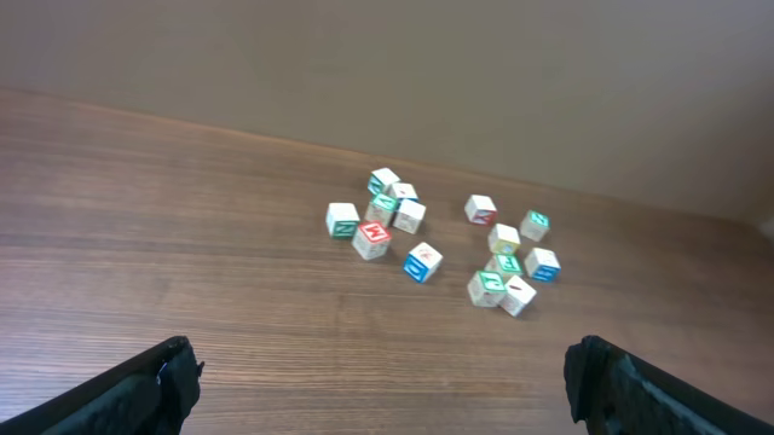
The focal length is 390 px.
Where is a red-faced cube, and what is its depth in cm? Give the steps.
Location: (371, 239)
Edge pixels: (353, 241), (390, 241)
Size in pixels = 390 - 353 = 37 px
Physical size ~ 4.3 cm
Depth = focal length * physical size / size in pixels = 390 * 4.3 / 37 = 45.3 cm
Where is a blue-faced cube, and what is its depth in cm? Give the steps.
Location: (423, 260)
Edge pixels: (411, 276), (432, 249)
Size in pixels = sqrt((432 - 411)**2 + (276 - 249)**2) = 34 px
Physical size ~ 3.9 cm
Depth = focal length * physical size / size in pixels = 390 * 3.9 / 34 = 44.7 cm
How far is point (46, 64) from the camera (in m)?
0.49
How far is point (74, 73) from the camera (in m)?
0.50
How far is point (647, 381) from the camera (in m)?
0.07
